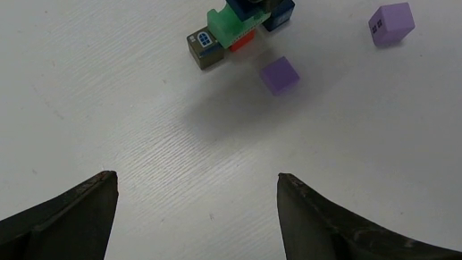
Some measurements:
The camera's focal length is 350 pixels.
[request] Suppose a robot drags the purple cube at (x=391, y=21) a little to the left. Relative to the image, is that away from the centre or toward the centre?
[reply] toward the centre
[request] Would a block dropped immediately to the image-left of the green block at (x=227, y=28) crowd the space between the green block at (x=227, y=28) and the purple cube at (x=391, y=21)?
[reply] no
